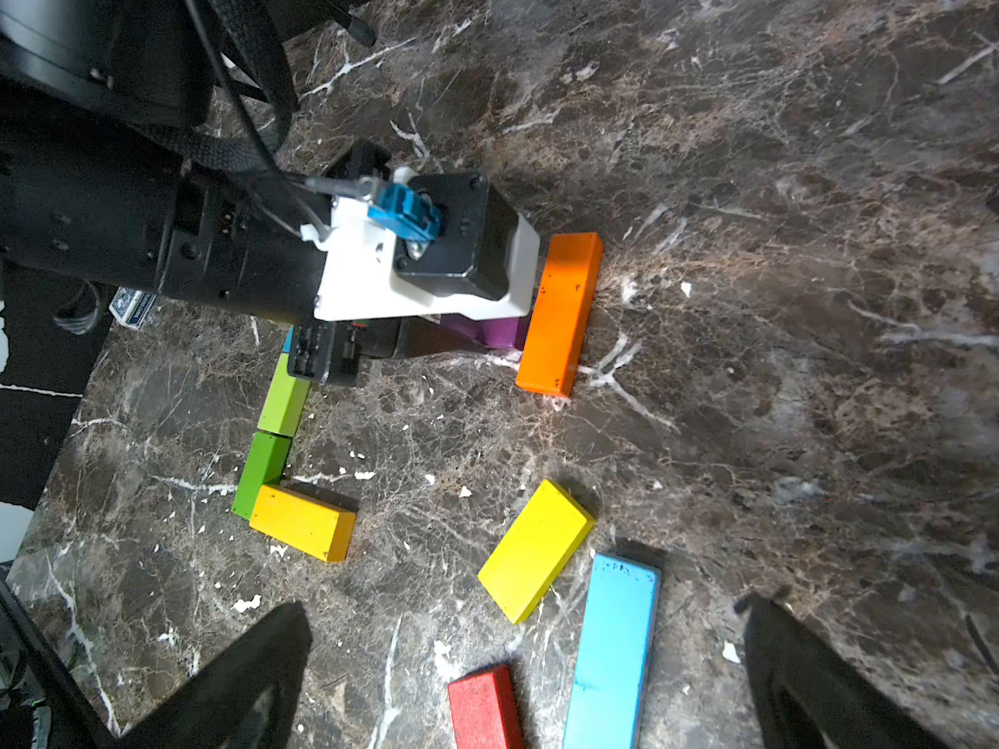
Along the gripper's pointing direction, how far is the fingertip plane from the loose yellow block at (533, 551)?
Approx. 94 mm.
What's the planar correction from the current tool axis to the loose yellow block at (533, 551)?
Right by 7 mm; down by 80 mm.
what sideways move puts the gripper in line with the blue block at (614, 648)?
Right by 41 mm.
